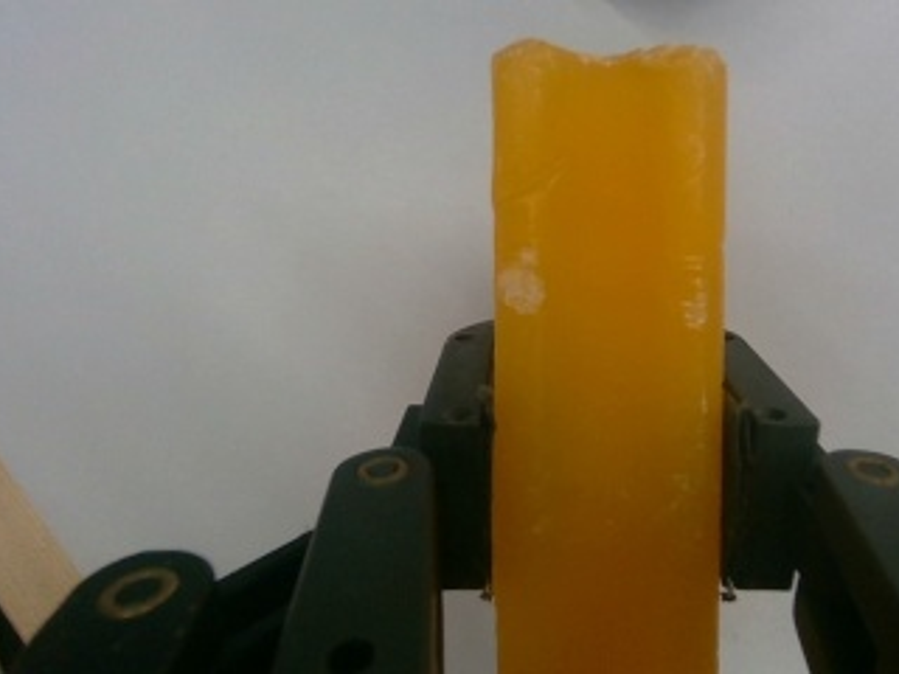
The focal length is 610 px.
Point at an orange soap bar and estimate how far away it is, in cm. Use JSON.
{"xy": [608, 122], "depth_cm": 8.1}
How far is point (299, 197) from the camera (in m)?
0.20
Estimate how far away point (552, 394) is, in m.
0.08
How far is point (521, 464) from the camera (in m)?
0.08
